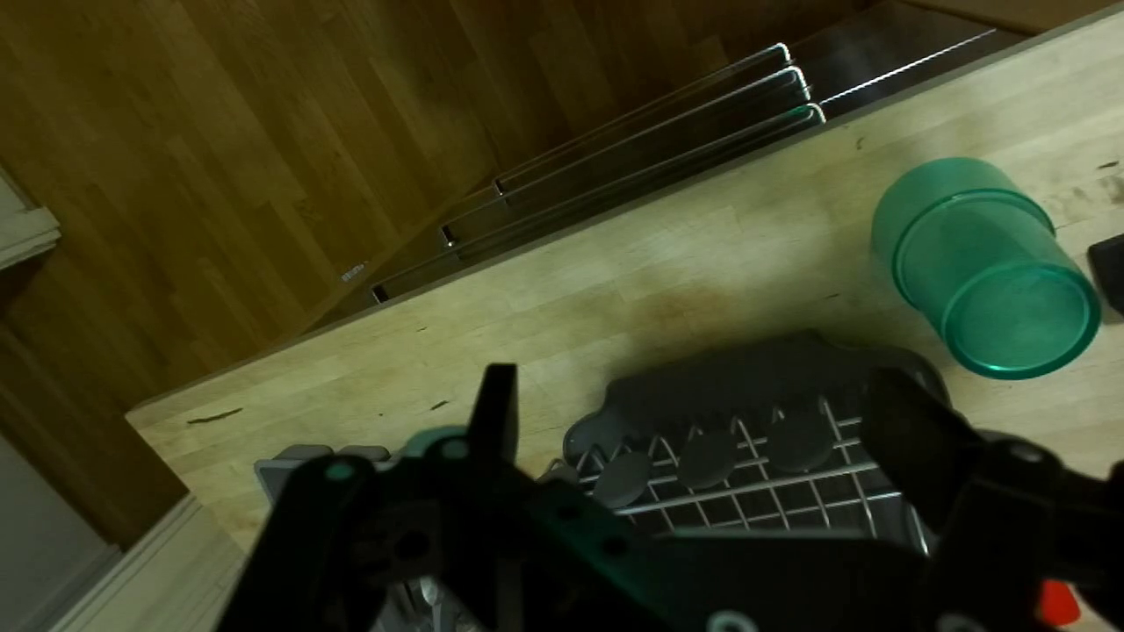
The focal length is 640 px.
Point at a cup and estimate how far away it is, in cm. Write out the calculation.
Location: (976, 264)
Edge pixels: (926, 318), (1049, 218)
Size in pixels = √((1049 − 926)² + (318 − 218)²) = 159 px
True size ≈ 8.6 cm
Distance from the camera = focal length × true size ÷ size in pixels = 640 × 8.6 ÷ 159 = 34.6 cm
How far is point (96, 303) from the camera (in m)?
2.011
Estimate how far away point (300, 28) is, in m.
1.429
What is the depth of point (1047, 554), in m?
0.084
